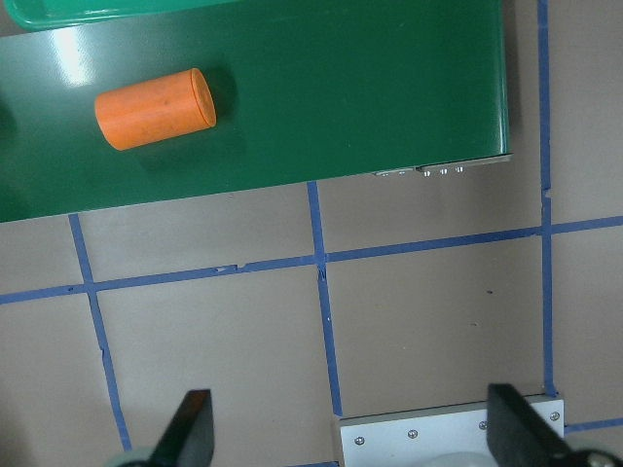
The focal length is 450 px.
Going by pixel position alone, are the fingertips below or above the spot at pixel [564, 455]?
Above.
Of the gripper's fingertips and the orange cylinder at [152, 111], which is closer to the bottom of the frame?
The gripper's fingertips.
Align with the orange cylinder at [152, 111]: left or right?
Left.
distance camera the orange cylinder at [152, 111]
13.8in.
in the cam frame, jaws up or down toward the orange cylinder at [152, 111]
Up.
